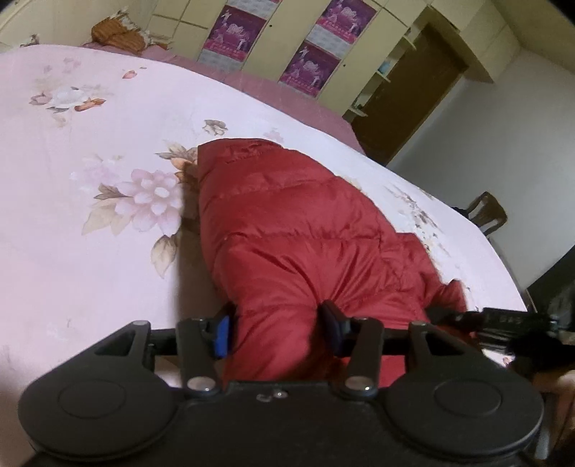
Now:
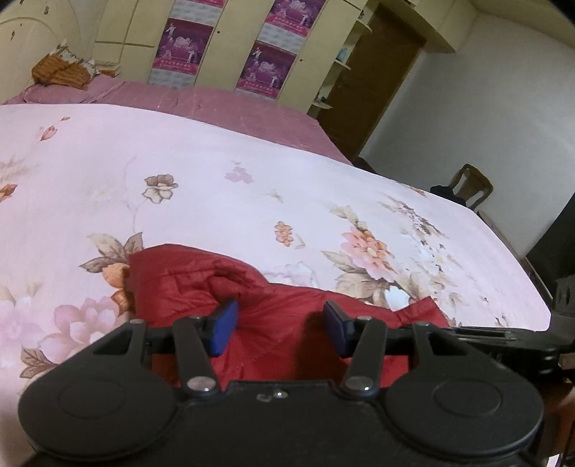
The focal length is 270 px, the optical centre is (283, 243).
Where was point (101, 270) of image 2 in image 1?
[170, 159]
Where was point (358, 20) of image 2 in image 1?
[404, 36]
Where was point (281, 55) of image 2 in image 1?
[326, 58]
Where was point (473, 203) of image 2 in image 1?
[486, 230]
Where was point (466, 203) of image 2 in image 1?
[479, 229]
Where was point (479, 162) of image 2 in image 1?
[498, 193]
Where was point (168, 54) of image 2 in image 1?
[220, 38]
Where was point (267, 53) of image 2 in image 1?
[313, 53]
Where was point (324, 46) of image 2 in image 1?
[368, 56]
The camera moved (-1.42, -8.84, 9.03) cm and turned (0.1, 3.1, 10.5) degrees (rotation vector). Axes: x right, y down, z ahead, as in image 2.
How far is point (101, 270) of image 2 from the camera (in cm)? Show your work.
Match in image 1: (170, 159)
Lens distortion: too large to triangulate
Depth by eye: about 17.1 cm
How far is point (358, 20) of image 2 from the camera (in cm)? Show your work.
Match in image 1: (404, 36)
Lens distortion: too large to triangulate
Depth by eye: about 175.4 cm
